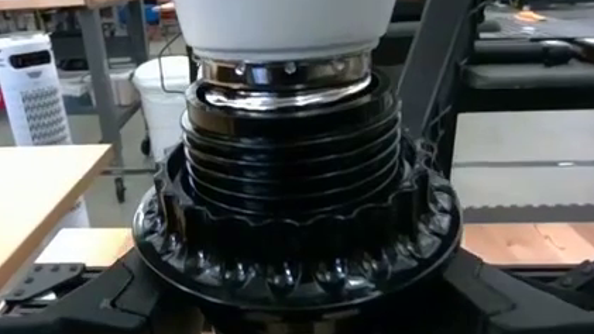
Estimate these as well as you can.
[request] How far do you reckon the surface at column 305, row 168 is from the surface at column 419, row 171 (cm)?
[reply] about 2.2 cm
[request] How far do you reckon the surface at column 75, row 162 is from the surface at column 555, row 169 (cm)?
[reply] about 246.6 cm
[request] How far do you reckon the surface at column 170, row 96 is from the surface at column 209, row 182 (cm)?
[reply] about 211.8 cm
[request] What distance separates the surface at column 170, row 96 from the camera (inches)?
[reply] about 81.9 in
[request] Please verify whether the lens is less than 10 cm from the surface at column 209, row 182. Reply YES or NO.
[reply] YES
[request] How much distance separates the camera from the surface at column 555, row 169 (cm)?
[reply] about 253.7 cm
